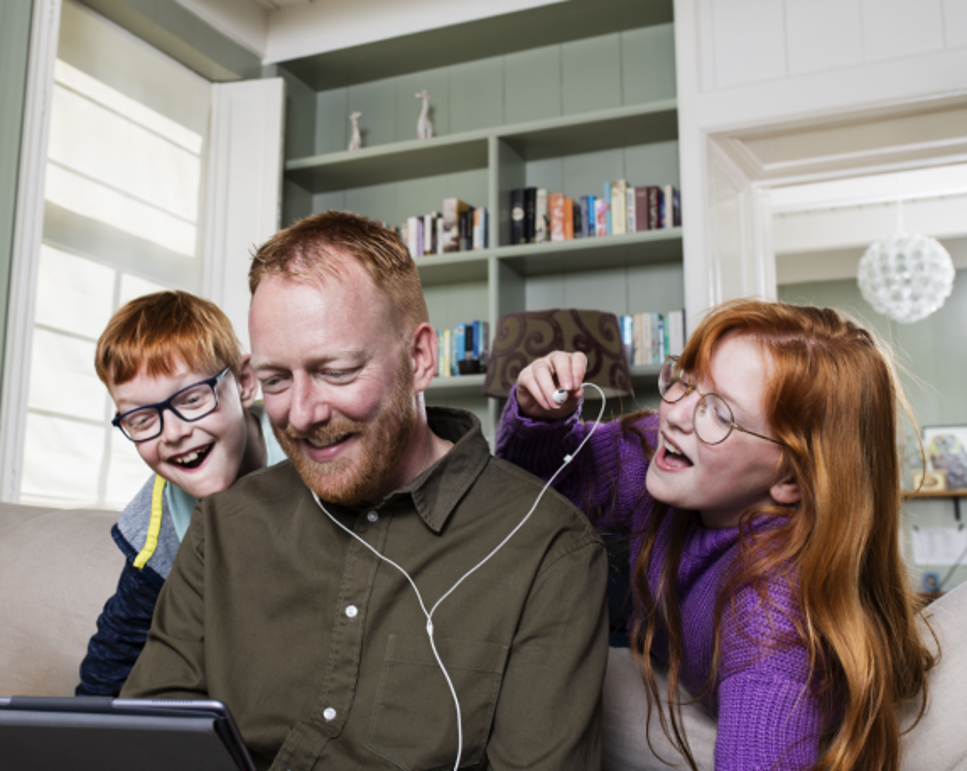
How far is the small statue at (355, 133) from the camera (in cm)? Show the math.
Edges: (354, 111), (354, 149)
Real span ≈ 18.1 cm
Span in the image = 149 - 111 = 38 px
Focal length ≈ 880 px
Depth = focal length × real span / span in the image = 880 × 18.1 / 38 = 419.2 cm
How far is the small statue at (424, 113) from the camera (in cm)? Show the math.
Edges: (423, 89), (425, 139)
Real span ≈ 22.3 cm
Span in the image = √((425 - 423)² + (139 - 89)²) = 50 px
Depth = focal length × real span / span in the image = 880 × 22.3 / 50 = 392.5 cm
